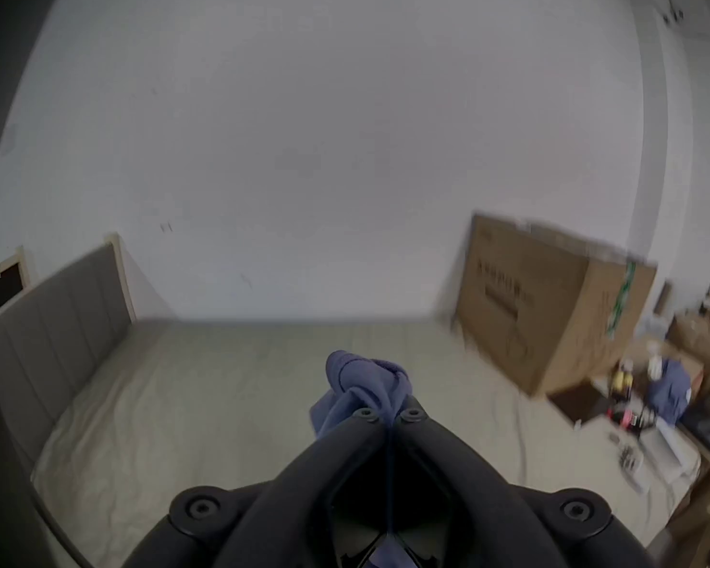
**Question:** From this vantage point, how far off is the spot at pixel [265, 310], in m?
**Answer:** Depth: 1.074 metres.

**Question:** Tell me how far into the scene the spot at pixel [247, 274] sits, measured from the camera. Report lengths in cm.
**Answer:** About 100.7 centimetres from the camera.

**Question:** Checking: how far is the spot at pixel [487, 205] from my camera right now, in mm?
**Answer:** Looks like 1029 millimetres.

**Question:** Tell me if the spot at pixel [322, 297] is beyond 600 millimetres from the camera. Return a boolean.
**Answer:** True

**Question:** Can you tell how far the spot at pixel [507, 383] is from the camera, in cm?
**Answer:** It's roughly 75.6 centimetres from the lens.

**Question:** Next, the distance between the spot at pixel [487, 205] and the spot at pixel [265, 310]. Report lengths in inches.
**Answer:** approx 40.3 inches

